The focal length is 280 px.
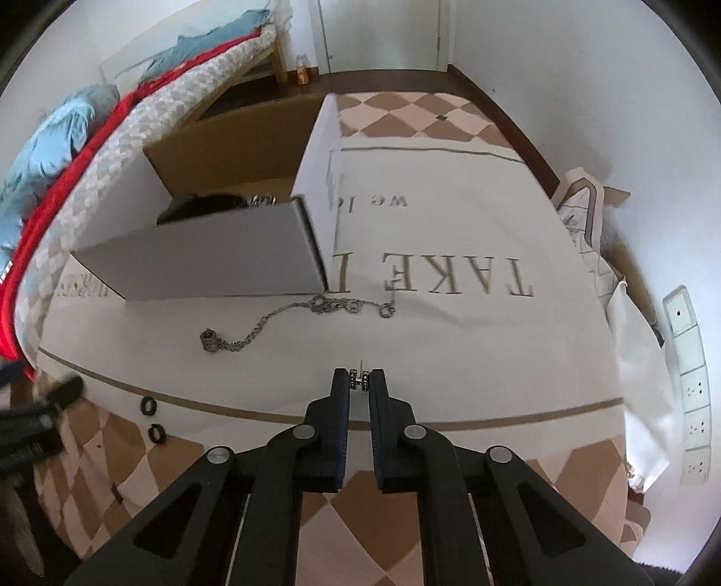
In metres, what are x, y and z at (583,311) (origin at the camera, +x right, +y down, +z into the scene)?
(0.152, 0.003, 0.143)

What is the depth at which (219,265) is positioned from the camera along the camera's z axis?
0.133 metres

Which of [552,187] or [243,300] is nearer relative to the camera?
[243,300]

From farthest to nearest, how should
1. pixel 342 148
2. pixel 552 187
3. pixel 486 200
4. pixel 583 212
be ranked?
pixel 552 187, pixel 583 212, pixel 342 148, pixel 486 200

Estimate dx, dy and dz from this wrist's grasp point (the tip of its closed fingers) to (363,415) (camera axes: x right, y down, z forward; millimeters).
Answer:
(1, 17, 0)

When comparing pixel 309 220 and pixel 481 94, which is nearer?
pixel 309 220

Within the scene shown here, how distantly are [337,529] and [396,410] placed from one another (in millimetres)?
80

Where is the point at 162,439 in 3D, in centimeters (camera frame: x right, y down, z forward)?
(-12.0, 8.1, 12.4)

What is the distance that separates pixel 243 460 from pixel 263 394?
3.03 inches

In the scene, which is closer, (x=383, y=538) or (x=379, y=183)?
(x=383, y=538)

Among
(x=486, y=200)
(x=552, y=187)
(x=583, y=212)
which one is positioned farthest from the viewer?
(x=552, y=187)

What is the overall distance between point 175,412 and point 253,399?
0.056m

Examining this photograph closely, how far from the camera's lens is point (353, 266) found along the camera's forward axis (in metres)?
0.167

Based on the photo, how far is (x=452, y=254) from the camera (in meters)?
0.168

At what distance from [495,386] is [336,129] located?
7.49 inches

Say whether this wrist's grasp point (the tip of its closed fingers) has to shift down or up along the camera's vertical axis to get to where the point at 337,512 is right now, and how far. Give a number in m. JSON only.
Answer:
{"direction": "down", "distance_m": 0.064}

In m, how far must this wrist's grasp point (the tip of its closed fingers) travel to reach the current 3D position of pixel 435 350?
0.043

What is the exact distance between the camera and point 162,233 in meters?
0.106

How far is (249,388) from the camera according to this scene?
0.138 meters

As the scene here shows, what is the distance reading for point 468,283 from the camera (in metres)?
0.157

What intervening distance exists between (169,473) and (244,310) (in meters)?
0.116

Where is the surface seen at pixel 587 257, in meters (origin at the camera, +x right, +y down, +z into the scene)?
(0.508, -0.108, 0.455)

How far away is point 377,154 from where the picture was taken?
22.0 cm

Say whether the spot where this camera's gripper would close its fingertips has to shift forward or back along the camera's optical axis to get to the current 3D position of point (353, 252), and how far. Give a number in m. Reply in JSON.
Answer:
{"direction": "forward", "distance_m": 0.042}

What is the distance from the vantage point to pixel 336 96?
0.291 meters

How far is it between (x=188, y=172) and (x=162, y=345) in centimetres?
15.6

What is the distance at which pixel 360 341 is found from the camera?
14.6cm
